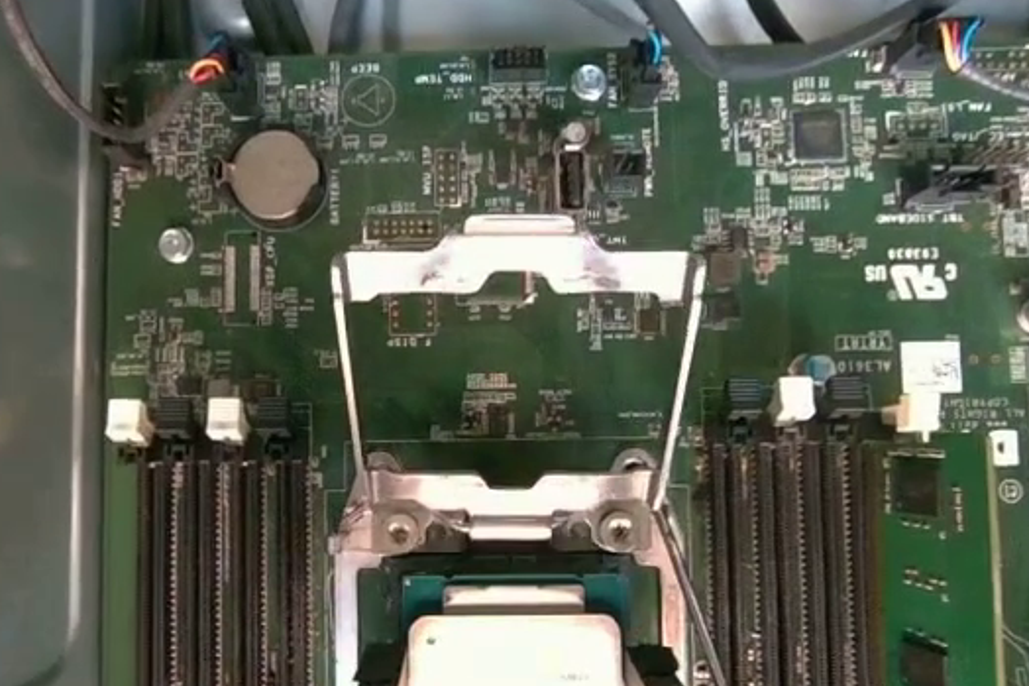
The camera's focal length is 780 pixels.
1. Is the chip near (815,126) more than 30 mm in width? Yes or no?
No.
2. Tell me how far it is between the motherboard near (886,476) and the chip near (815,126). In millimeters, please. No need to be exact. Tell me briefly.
roughly 79 mm
